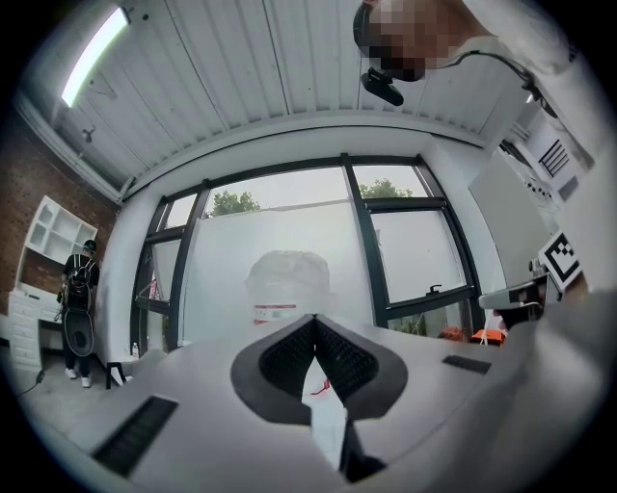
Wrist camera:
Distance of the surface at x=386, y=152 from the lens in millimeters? From where the picture was taken, the surface at x=386, y=152 is about 1353 millimetres away.
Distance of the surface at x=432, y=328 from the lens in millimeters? From where the picture was taken, the surface at x=432, y=328 is about 827 millimetres away.
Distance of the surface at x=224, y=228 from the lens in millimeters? From where the picture was taken, the surface at x=224, y=228 is about 1287 millimetres away.
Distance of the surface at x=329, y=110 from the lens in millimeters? From where the picture was taken, the surface at x=329, y=110 is about 1162 millimetres away.
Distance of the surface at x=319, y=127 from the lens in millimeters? From where the picture was taken, the surface at x=319, y=127 is about 1191 millimetres away.
